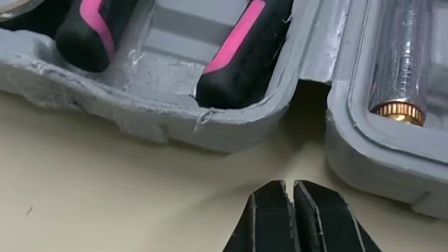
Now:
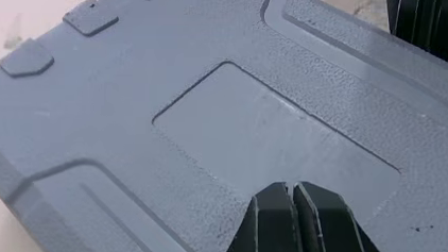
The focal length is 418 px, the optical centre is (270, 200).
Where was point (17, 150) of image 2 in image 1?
out of view
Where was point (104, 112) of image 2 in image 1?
out of view
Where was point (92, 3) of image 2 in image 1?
out of view
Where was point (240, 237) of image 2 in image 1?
on the gripper
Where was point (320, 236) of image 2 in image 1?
on the gripper
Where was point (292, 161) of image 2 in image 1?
out of view
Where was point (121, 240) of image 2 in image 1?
out of view
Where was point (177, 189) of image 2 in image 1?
out of view
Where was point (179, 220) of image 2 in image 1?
out of view
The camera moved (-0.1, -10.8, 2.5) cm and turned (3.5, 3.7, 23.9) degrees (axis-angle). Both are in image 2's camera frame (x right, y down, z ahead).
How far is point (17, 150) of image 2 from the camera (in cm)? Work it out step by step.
In image 1: out of view, so can't triangulate
Depth by eye ≈ 11.6 cm
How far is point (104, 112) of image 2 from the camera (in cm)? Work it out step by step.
In image 1: out of view, so can't triangulate
Depth by eye ≈ 12.1 cm
